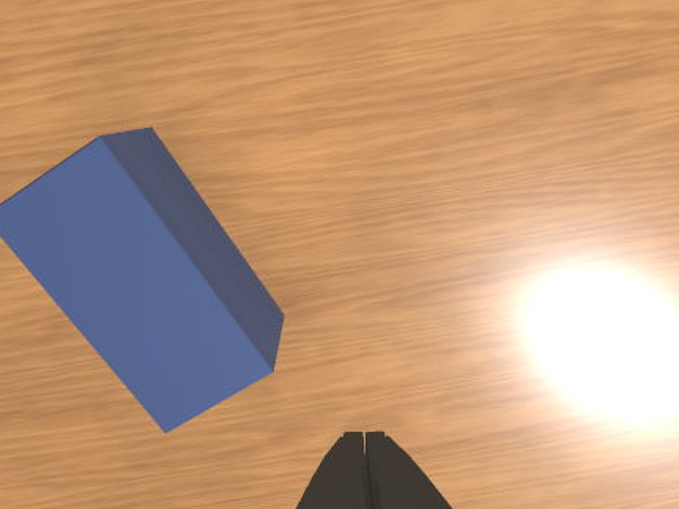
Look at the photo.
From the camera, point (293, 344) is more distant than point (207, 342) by 6.8 cm.
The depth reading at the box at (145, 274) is 20.5 cm.
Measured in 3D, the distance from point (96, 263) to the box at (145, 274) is 1.9 cm.
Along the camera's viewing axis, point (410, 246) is 26.8 cm out.
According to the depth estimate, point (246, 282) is 24.9 cm from the camera.
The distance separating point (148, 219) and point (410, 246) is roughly 13.1 cm.
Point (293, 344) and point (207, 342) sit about 7.6 cm from each other.
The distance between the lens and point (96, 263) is 20.3 cm.
